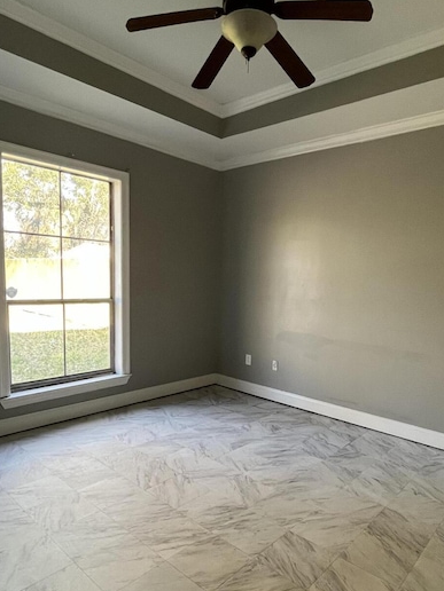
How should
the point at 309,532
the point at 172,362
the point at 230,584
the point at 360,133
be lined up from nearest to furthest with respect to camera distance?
the point at 230,584, the point at 309,532, the point at 360,133, the point at 172,362

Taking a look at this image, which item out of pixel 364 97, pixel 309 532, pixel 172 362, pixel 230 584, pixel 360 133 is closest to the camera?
pixel 230 584

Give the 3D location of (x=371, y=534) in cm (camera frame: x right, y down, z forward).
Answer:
(80, 128, 184)

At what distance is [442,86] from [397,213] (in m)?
0.93

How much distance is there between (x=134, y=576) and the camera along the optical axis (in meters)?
1.61

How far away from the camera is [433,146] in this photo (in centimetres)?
297

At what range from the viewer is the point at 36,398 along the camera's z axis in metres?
3.25

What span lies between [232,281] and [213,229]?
657 mm

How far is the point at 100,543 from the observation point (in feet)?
6.02

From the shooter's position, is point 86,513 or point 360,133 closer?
point 86,513

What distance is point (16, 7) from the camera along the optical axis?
2569mm

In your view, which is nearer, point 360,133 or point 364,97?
point 364,97

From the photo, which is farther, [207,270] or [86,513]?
[207,270]

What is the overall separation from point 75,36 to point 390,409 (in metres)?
3.72

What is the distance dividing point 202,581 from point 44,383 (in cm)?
239

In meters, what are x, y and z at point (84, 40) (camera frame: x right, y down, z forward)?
(-0.93, -1.74, 2.87)

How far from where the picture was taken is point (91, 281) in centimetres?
372

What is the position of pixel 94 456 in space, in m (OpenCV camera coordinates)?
(-0.92, 1.20, 2.76)

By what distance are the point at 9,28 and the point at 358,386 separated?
366 cm

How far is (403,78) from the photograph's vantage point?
2620 mm

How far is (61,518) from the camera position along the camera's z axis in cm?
204

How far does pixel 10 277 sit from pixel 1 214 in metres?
0.49

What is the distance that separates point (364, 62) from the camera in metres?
2.78
